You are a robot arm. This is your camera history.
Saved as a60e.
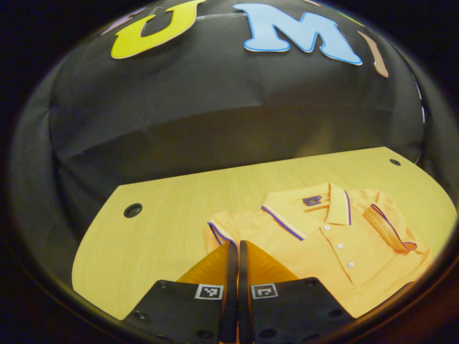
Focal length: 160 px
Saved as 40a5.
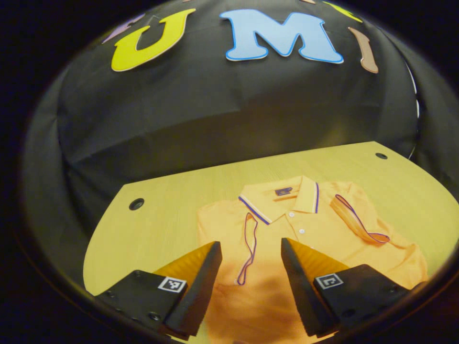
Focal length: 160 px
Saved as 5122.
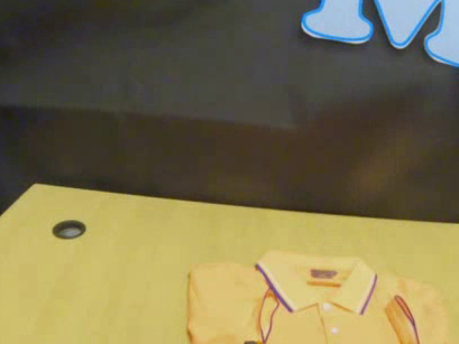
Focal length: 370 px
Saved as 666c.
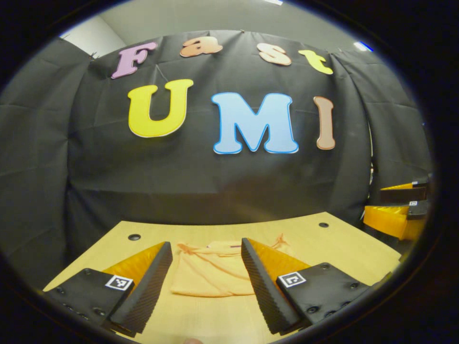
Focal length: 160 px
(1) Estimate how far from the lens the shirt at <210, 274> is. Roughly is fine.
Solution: 352 mm
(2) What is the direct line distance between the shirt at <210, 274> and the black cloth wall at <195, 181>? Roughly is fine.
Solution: 443 mm
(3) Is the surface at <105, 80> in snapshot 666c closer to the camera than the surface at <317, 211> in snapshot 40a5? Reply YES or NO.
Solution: NO
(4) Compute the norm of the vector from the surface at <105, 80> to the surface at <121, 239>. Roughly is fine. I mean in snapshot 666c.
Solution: 988 mm
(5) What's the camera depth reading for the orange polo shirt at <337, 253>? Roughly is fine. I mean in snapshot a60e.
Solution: 154 mm
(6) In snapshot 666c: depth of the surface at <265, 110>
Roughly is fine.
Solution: 668 mm
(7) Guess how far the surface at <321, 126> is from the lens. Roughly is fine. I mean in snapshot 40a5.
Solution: 456 mm
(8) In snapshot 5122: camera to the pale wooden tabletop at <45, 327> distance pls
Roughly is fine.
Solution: 369 mm
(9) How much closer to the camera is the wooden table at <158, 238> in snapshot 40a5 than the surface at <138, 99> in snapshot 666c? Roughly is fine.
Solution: 295 mm
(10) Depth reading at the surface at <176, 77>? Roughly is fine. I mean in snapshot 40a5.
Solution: 352 mm
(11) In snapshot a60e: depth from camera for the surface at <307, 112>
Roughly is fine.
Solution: 366 mm
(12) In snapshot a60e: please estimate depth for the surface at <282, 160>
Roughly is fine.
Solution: 449 mm
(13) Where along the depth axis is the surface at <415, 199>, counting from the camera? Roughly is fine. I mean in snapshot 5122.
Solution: 705 mm
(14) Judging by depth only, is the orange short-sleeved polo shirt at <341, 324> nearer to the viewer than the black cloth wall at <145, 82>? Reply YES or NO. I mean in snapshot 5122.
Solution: YES
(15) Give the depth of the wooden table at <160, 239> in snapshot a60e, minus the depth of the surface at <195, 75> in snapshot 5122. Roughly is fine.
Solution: -368 mm
